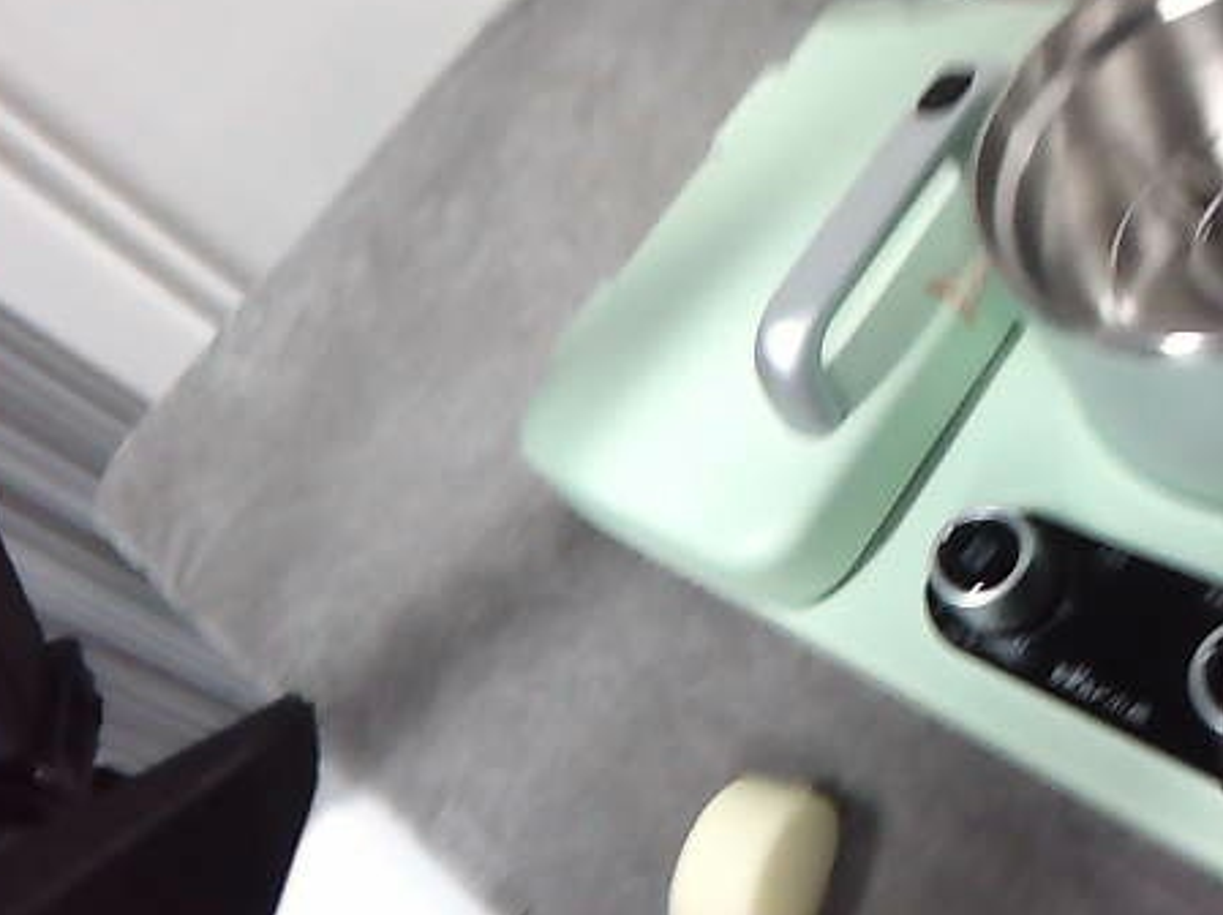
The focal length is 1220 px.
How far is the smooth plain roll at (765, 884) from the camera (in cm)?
39.0
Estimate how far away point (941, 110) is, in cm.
39.5
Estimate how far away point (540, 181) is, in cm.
75.4
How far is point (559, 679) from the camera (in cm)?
51.7
